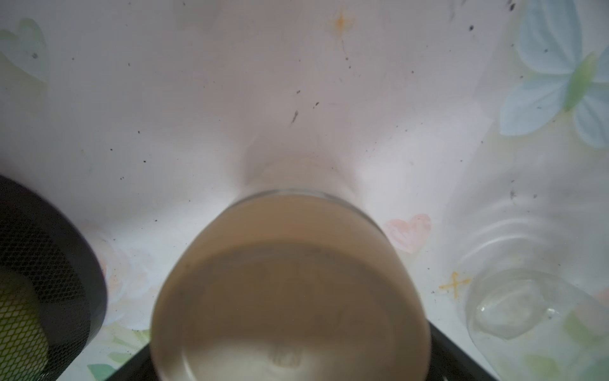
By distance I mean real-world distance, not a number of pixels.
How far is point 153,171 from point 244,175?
7.1 cm

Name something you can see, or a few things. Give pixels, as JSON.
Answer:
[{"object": "lid", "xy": [289, 297]}]

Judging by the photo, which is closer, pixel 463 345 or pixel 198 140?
pixel 198 140

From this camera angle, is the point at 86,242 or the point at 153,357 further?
the point at 86,242

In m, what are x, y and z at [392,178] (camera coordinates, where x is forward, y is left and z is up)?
(0.163, -0.071, 0.015)

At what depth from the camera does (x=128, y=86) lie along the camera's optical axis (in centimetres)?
14.8

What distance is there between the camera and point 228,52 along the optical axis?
141 millimetres

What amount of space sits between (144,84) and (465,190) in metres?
0.247

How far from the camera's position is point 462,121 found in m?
0.150

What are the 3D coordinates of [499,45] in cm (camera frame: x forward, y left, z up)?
(13.6, -12.8, 9.2)

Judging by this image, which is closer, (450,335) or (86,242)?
(86,242)

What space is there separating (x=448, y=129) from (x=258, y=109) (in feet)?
0.447

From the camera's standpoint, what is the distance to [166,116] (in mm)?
154

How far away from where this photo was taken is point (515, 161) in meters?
0.157

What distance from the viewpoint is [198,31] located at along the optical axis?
138 mm

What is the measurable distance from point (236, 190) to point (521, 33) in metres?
0.214

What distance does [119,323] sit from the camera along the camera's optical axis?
0.212 meters

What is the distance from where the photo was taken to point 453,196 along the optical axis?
16.6 centimetres
